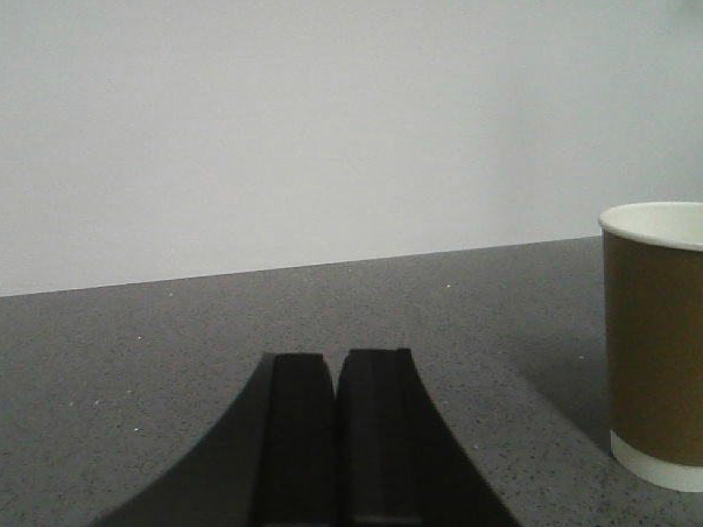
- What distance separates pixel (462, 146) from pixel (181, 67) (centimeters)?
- 33.5 cm
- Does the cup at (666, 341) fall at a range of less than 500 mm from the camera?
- yes
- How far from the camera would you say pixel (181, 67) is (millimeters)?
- 610 mm
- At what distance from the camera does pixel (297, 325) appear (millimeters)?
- 527 mm
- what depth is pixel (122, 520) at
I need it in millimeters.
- 66 mm
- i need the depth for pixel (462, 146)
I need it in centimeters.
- 69.5 cm
